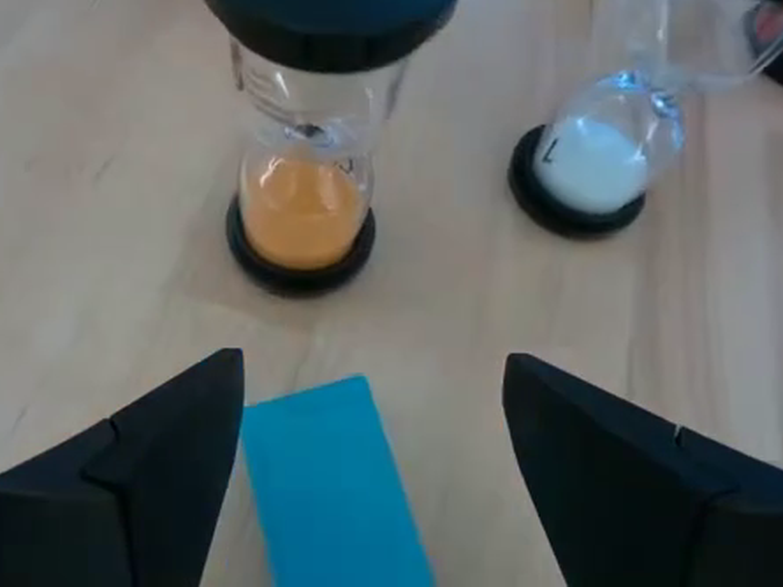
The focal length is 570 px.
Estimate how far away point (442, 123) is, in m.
0.21
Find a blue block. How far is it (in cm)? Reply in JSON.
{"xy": [331, 498], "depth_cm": 13.4}
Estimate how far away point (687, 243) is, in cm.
19.4
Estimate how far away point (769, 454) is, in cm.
16.3
